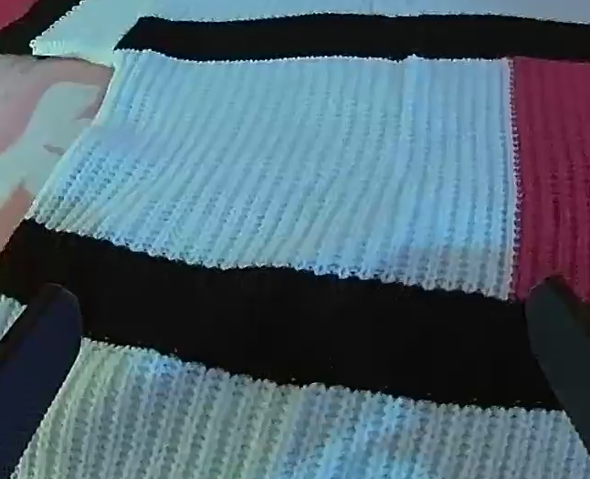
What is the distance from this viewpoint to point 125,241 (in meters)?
0.240

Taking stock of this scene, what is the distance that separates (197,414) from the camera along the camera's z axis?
19.5 cm

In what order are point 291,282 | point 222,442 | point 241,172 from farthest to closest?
1. point 241,172
2. point 291,282
3. point 222,442

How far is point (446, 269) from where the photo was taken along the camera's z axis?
0.218 meters

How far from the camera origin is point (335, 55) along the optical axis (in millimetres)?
306

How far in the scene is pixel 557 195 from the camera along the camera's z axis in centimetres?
22.9

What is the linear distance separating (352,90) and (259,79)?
5.3 cm

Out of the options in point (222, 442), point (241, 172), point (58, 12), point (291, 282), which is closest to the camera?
point (222, 442)

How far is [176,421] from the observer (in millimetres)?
195

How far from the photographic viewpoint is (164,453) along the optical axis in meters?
0.188

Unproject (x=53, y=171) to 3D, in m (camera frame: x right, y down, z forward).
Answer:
(-0.121, -0.031, 0.263)

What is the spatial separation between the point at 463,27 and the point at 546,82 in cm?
6.8

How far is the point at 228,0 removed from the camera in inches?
13.99

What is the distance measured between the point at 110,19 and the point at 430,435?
334mm

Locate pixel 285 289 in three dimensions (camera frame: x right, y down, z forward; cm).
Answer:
(-0.4, 2.0, 22.2)

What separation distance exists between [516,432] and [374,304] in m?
0.073

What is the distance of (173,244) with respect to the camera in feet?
0.782

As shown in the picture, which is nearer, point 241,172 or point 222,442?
point 222,442

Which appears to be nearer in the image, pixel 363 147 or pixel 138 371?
pixel 138 371

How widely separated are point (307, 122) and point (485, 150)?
0.089 meters

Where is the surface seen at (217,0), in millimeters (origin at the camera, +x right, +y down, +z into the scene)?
(-54, -162, 357)

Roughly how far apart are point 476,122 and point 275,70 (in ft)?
0.380

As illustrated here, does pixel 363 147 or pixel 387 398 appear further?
pixel 363 147
